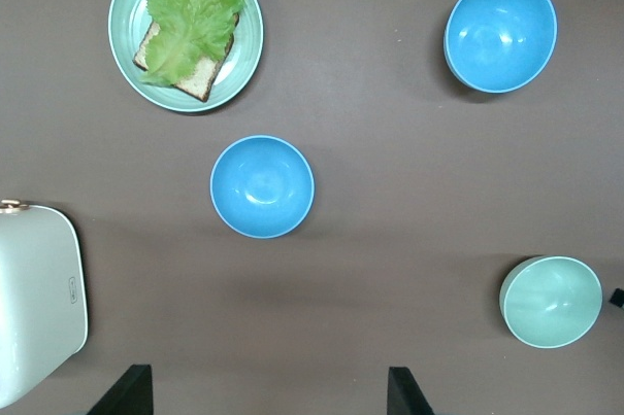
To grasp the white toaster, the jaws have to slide left.
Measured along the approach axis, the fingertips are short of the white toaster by 0.297 metres.
